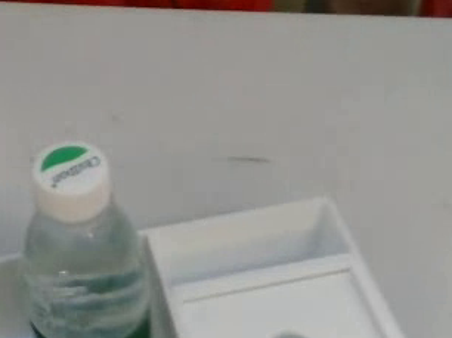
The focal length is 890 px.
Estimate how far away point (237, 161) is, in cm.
62.2
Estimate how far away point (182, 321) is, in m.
0.452
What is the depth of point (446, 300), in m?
0.544
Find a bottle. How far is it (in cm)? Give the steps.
Location: (83, 256)
Endpoints: (26, 289), (145, 267)
Apparent size = sqrt((145 - 26)**2 + (289 - 267)**2) = 121 px
True size ~ 5.6 cm
Distance from the camera = focal length * true size / apparent size = 890 * 5.6 / 121 = 41.2 cm
